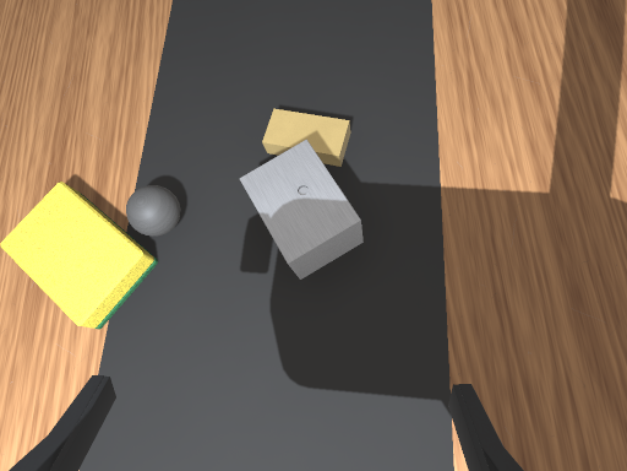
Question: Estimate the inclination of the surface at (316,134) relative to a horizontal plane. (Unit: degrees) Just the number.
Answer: 0

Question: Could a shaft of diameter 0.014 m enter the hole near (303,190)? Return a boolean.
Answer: false

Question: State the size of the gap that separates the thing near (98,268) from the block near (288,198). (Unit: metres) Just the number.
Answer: 0.098

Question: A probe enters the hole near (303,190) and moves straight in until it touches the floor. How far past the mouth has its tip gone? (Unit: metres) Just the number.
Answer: 0.003

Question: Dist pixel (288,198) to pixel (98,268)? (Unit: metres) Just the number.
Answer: 0.166

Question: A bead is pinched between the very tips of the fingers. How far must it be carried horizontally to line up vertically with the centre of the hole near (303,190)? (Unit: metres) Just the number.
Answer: 0.134

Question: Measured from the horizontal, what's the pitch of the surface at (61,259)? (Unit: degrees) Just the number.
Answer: 0

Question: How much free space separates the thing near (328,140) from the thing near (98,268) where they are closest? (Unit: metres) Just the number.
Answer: 0.134

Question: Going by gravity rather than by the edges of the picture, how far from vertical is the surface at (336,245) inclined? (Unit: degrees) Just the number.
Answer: 0

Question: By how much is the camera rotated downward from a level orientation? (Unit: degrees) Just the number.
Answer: 70

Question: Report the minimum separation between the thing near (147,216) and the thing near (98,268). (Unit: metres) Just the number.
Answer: 0.009

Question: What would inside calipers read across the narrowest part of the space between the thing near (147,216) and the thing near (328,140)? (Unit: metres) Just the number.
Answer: 0.087

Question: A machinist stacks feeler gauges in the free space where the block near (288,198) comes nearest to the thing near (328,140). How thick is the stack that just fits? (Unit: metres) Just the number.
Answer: 0.008

